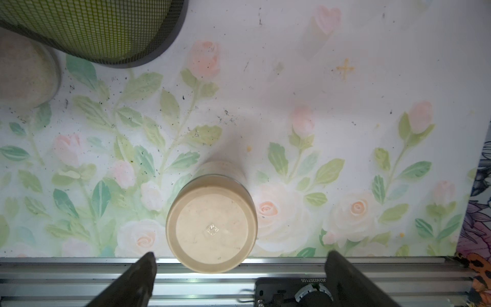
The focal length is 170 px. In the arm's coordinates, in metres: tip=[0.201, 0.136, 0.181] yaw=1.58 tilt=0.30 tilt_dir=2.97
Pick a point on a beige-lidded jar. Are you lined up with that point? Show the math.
Beige-lidded jar: at (212, 218)
Spot straight below the gripper: (238, 210)
Offset right in the picture ≈ -0.023 m
Offset up in the picture ≈ -0.007 m
Picture right, in the arm's axes = (cos(yaw), sin(yaw)) = (cos(1.58), sin(1.58)) = (-0.009, 1.000)
Picture up, in the arm's axes = (-sin(yaw), cos(yaw)) = (-1.000, -0.009)
Move = offset right × picture right + offset up × picture up = -0.023 × (-0.009, 1.000) + (-0.007) × (-1.000, -0.009) = (0.007, -0.023) m
New position = tip + move = (0.201, 0.136) + (0.007, -0.023) = (0.208, 0.113) m
Distance to move = √(0.007² + (-0.023)²) = 0.024 m
Lined up (within 0.02 m)? 0.024 ≥ 0.02, so no
